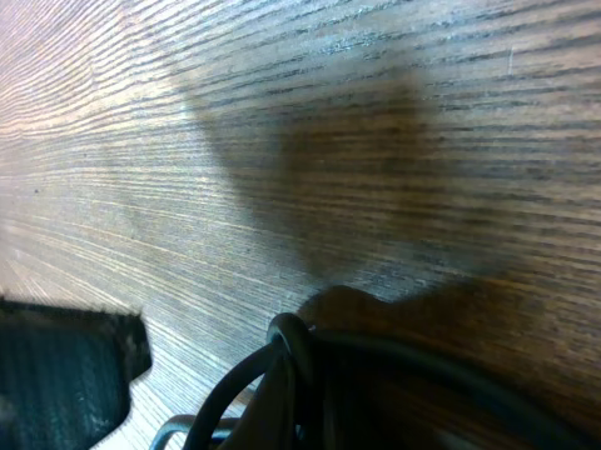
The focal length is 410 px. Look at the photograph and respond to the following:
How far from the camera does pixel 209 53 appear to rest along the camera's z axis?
0.374ft

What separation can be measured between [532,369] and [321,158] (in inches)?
2.24

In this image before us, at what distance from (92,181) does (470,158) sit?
0.622ft

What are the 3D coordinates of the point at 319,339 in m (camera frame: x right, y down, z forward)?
(0.004, 0.026, 0.091)

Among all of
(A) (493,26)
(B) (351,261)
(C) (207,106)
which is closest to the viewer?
(A) (493,26)

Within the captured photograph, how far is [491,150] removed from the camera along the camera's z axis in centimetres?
6.4

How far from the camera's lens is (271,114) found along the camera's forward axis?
100 mm

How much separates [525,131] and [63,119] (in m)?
0.231

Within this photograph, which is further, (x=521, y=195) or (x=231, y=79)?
(x=231, y=79)

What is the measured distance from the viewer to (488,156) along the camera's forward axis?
0.211 ft

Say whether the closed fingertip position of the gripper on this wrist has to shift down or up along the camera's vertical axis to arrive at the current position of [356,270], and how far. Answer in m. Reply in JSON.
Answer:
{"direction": "up", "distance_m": 0.025}

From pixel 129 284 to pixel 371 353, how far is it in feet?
0.456

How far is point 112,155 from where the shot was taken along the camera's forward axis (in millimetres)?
179

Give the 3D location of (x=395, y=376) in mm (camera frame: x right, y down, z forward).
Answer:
(20, 32, 85)

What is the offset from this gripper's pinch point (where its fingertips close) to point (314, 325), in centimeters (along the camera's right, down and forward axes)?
(0.2, -1.0, 0.6)

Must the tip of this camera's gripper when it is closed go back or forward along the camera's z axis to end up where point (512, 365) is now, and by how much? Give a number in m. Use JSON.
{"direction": "back", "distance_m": 0.028}

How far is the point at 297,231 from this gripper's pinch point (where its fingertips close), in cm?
3.3

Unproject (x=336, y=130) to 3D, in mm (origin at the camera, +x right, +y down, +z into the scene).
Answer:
(8, -20, 86)

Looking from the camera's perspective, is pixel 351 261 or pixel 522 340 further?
pixel 351 261

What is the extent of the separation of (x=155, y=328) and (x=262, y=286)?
8.3 cm

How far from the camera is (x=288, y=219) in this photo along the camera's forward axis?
0.333ft

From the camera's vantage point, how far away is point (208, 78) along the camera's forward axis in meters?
0.117

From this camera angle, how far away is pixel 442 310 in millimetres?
75

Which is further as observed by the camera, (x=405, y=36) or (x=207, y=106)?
(x=207, y=106)

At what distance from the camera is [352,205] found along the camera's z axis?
8.6 cm

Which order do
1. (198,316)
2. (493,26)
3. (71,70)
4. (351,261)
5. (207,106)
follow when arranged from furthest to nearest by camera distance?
1. (71,70)
2. (198,316)
3. (207,106)
4. (351,261)
5. (493,26)

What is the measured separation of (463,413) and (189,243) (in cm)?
9.9
